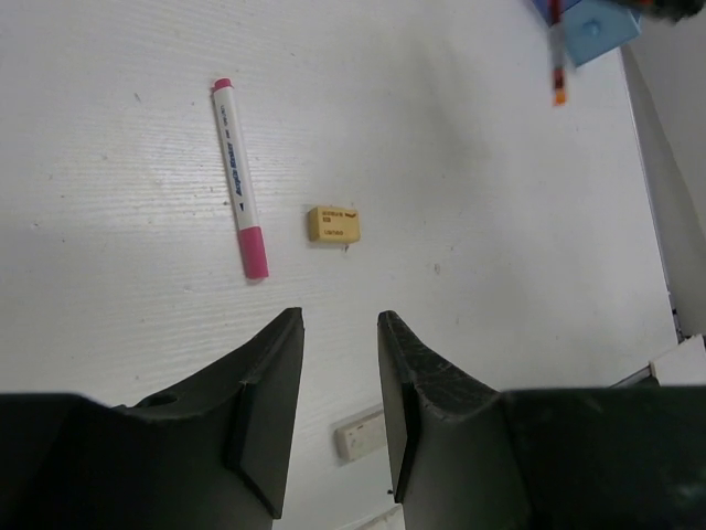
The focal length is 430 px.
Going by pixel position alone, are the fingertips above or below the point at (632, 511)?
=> Above.
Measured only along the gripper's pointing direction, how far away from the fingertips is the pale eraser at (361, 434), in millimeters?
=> 13 millimeters.
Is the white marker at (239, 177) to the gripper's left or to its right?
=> Left.
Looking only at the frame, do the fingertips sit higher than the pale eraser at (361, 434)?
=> Yes.
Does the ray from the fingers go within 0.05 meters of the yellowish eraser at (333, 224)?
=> No.
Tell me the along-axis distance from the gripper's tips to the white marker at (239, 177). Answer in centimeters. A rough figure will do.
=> 12 centimeters.
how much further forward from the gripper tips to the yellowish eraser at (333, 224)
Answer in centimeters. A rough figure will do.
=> 12 centimeters.
